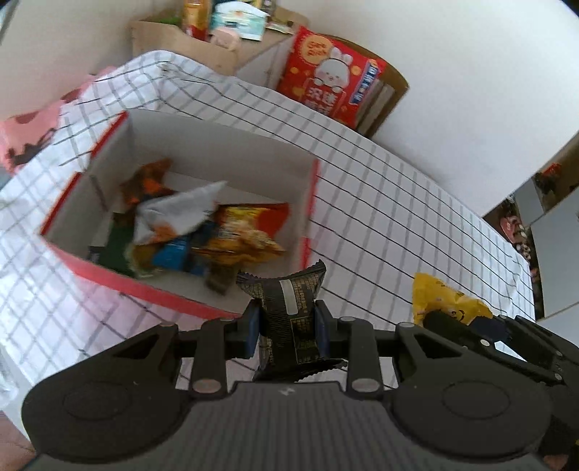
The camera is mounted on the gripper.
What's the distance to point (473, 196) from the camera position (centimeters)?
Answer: 119
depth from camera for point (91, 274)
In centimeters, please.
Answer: 25
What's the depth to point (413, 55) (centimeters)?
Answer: 79
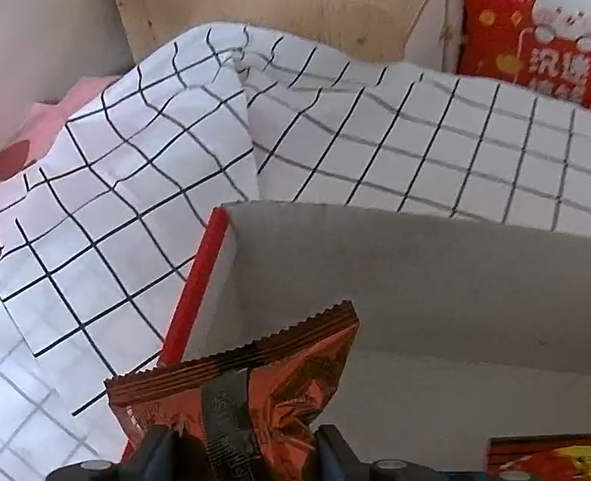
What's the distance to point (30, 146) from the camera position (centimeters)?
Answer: 50
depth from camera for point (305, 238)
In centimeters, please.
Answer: 28
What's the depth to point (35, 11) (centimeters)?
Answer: 52
